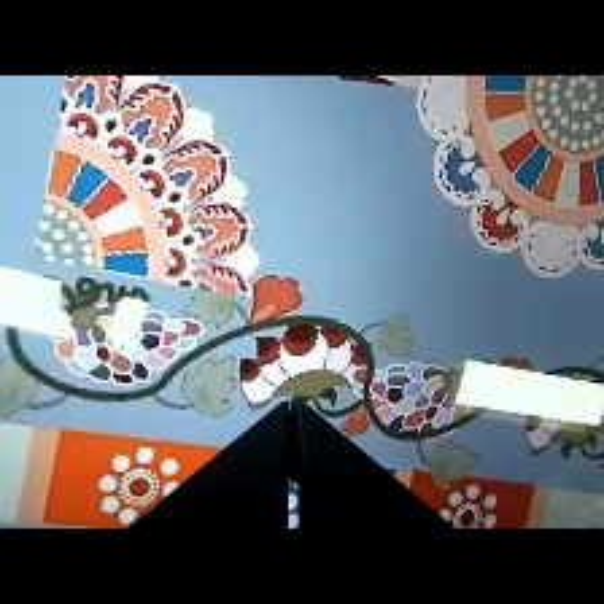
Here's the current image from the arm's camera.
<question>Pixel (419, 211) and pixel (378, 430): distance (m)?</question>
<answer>Best guess: 0.19 m.</answer>
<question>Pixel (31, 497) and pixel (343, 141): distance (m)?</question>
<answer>Best guess: 0.36 m.</answer>
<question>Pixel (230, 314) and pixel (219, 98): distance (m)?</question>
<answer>Best guess: 0.16 m.</answer>
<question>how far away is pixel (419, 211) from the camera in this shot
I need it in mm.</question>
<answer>533 mm.</answer>
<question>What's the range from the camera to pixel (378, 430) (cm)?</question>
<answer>About 55 cm from the camera.</answer>
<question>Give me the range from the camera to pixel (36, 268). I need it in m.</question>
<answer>Maybe 0.46 m.</answer>
